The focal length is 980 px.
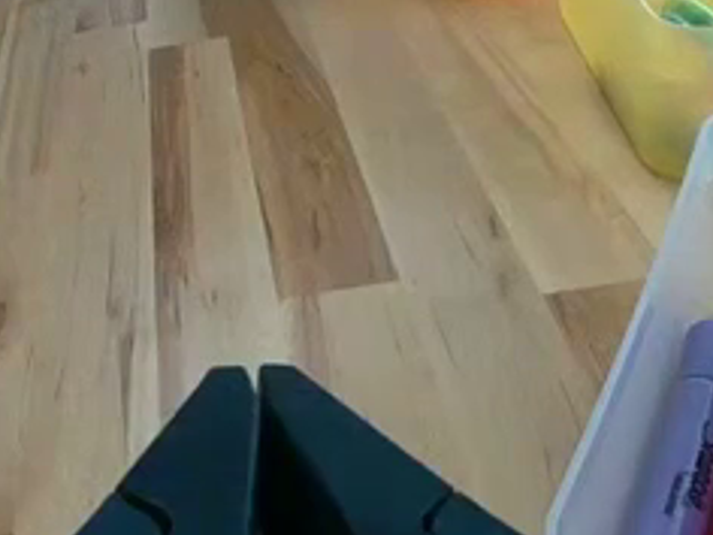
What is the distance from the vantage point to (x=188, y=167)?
0.424 metres

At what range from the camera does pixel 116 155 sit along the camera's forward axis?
438 mm

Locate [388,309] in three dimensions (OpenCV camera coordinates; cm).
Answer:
(0.9, 1.4, 34.3)

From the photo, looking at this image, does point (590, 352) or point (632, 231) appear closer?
point (590, 352)

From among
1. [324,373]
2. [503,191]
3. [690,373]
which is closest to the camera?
[690,373]

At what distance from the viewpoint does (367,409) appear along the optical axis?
12.06 inches

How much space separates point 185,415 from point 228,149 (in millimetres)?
352

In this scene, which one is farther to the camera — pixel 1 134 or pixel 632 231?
pixel 1 134

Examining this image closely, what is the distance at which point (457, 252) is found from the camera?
0.366 metres

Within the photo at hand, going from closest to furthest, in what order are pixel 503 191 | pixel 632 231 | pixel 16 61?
pixel 632 231 < pixel 503 191 < pixel 16 61

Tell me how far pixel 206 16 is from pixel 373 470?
50.5 cm

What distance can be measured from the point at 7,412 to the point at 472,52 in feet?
0.947

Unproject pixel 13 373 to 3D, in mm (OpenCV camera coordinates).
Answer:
(-118, 37, 326)

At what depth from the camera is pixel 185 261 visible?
1.213 ft

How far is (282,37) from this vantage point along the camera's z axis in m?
0.520

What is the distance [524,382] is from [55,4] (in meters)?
0.415

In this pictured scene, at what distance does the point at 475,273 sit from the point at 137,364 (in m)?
0.122

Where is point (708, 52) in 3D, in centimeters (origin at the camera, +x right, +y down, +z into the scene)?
(11.4, -7.2, 35.1)

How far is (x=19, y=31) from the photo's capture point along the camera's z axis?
559 mm

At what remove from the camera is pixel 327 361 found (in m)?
0.324

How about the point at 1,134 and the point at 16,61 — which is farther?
the point at 16,61

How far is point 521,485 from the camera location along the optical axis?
282 mm

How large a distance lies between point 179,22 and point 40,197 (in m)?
0.179
